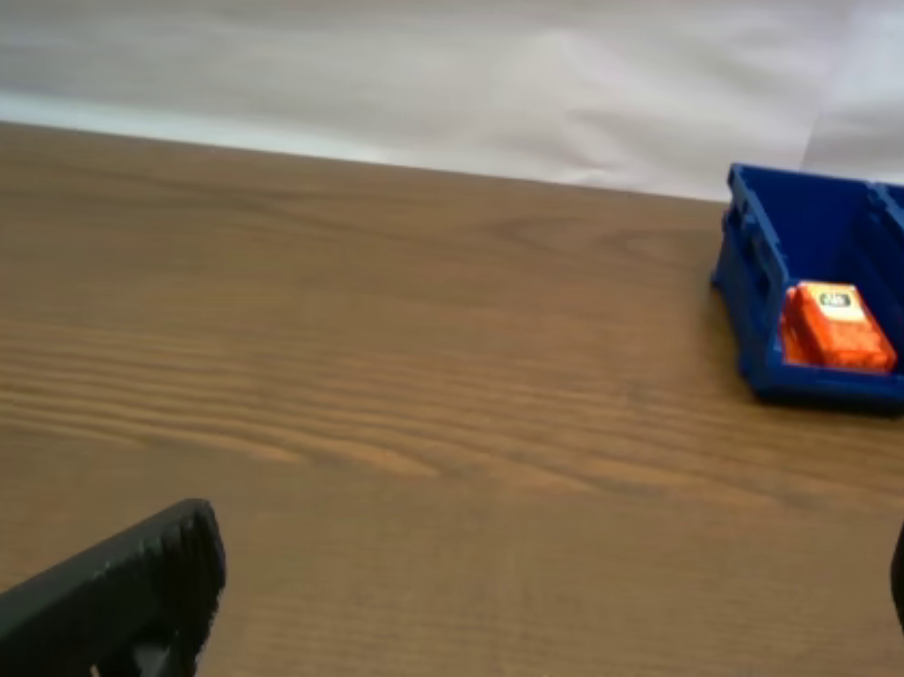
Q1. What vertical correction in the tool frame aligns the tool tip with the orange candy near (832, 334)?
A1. The TCP, moving up or down in the end effector's frame to center on the orange candy near (832, 334), needs to go 4.4 inches down.

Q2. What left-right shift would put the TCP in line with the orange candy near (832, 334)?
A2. Roughly 5.4 inches right.

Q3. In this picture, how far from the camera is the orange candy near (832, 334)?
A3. The orange candy near (832, 334) sits about 14.7 inches away.

